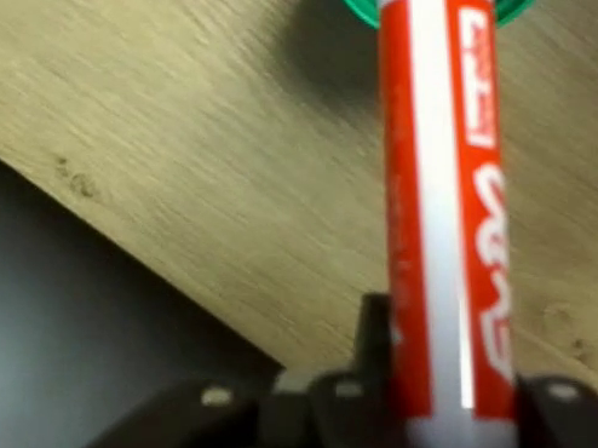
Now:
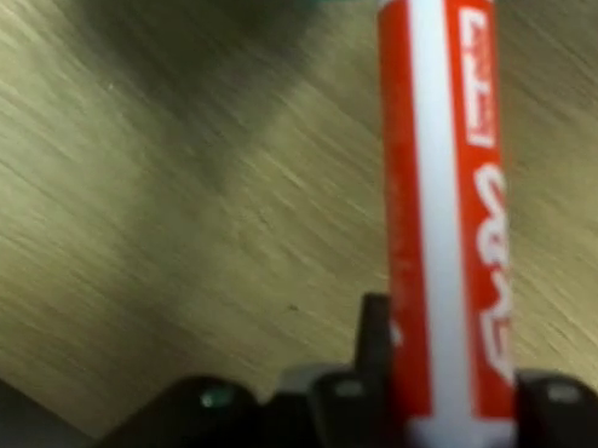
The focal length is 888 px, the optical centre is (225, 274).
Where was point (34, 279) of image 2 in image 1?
[246, 246]
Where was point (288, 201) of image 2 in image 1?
hidden
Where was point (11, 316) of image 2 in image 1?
[229, 273]
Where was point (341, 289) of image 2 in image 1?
hidden
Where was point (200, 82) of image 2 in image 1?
[369, 101]
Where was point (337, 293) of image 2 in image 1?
hidden
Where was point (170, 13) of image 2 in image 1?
[347, 52]
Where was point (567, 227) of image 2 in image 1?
out of view
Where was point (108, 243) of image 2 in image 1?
[300, 221]
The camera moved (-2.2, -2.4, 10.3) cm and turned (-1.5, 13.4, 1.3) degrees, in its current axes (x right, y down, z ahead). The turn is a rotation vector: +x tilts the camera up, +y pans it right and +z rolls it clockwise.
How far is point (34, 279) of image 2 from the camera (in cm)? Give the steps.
In image 1: (246, 246)
Lens distortion: small
With the camera's turn undone = (246, 246) rotated by (1.5, -13.4, -1.3) degrees = (34, 224)
Parallax in y = 224 - 279 = -55 px
Pixels from centre = 224 - 274 = -50 px
Depth = (focal length * move down - pixels from centre * move ahead) / parallax = (888 * (-2.4) - (-50) * 10.3) / (-55) = (-2131.2 - (-515)) / (-55) = -1616.2 / (-55) = 29.4 cm
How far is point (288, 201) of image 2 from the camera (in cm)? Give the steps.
In image 1: hidden, so can't triangulate
Depth: about 29.5 cm
